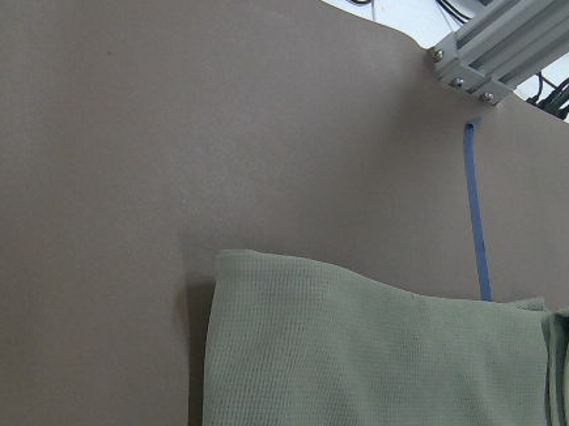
The picture puts the point at 536,243 at a depth of 47.8 cm.
Measured from the camera, the closer of the point at 535,414 and the point at 43,174 is the point at 43,174.
In this photo, of the point at 326,407 and the point at 276,128, the more distant one is the point at 276,128.
The actual distance between the point at 535,414 and the point at 199,149 is close to 27.5 cm.
